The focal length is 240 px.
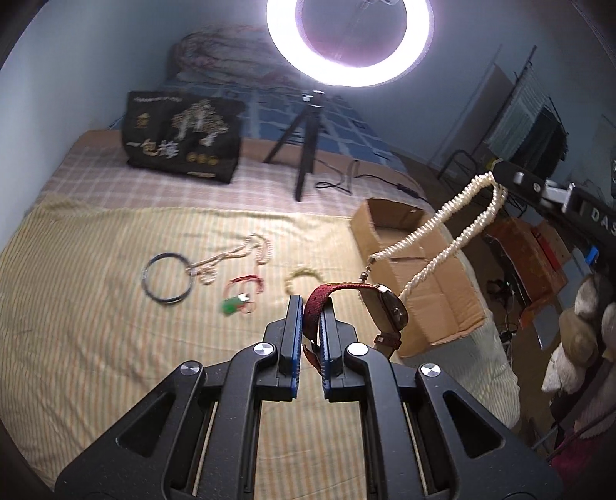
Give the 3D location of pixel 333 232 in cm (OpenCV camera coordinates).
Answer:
(4.3, -1.6, 40.0)

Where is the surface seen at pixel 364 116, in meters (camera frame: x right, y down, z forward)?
(0.439, -0.976, 1.627)

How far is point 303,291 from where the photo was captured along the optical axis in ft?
1.008

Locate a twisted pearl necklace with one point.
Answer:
[443, 246]

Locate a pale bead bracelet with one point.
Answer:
[302, 277]

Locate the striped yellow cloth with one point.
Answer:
(96, 327)

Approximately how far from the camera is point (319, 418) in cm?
20.4

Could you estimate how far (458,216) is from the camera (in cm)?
151.6

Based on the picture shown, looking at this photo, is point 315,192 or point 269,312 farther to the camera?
point 315,192

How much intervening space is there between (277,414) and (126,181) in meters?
0.421

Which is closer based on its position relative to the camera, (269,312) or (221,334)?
(221,334)

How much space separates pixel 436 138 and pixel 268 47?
1712mm

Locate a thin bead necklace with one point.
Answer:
(239, 256)

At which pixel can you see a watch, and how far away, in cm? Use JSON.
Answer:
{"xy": [385, 308], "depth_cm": 12.2}

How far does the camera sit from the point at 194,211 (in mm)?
328

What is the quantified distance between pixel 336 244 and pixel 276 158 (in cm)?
25.7

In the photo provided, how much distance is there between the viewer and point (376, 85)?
1.107 feet

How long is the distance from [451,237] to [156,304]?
24.48 inches

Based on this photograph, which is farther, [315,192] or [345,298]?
[315,192]

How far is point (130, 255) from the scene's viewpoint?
0.247 meters

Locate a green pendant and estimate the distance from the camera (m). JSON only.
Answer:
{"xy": [230, 306], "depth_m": 0.260}

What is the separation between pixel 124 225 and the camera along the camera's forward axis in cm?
26.5

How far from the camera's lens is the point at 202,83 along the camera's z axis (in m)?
0.800
